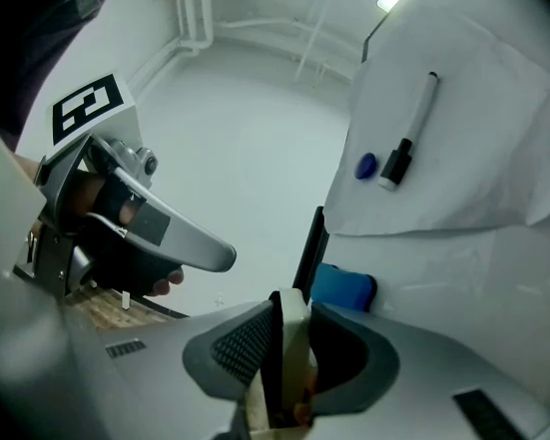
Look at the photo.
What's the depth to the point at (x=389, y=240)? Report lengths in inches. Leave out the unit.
3.3
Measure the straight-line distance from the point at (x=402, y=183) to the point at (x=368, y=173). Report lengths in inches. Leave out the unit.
1.7
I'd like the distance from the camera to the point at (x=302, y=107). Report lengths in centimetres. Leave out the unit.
157.8
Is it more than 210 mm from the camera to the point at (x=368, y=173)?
No.
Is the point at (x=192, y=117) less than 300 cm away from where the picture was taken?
Yes.
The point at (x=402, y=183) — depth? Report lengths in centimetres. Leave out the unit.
8.5
